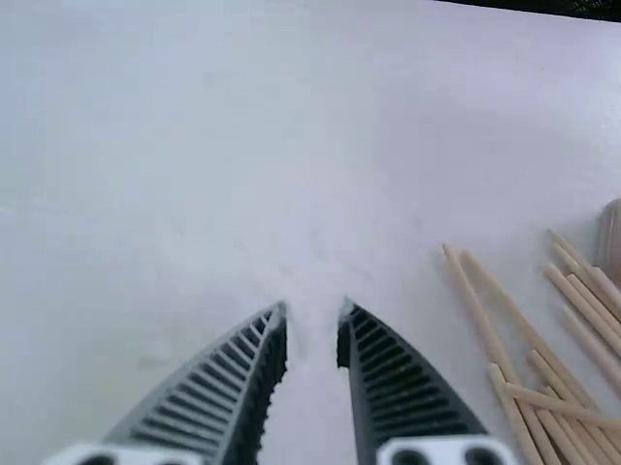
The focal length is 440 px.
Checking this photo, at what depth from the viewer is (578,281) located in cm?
21.2

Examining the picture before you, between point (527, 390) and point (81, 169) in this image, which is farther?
point (81, 169)

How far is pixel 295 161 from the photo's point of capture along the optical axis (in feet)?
0.846

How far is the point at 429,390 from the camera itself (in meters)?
0.098

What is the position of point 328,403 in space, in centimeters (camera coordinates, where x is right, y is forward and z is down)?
(1.2, 18.9, 7.6)

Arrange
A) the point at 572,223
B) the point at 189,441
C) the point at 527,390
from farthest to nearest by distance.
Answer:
the point at 572,223, the point at 527,390, the point at 189,441

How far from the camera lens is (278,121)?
0.275 m

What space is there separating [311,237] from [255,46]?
0.523 feet

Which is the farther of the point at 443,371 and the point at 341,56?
the point at 341,56

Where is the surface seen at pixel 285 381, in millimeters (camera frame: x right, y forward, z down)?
(-7, 194, 68)

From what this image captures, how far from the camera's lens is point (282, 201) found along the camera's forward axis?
9.59 inches

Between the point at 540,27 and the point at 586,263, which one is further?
the point at 540,27

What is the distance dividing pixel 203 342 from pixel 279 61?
0.645 feet

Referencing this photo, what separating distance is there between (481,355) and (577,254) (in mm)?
75

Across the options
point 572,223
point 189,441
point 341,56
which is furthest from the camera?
point 341,56

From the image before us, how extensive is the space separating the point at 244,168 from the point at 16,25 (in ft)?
0.747

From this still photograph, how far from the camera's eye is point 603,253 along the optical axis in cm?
21.8

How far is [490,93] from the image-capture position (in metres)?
0.283

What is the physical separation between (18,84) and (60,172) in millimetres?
90

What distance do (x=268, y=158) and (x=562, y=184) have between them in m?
0.165

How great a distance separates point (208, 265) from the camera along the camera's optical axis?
0.735 ft

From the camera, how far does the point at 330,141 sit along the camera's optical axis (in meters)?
0.265

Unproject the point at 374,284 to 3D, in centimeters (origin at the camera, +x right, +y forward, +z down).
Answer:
(3.6, 21.7, 2.8)
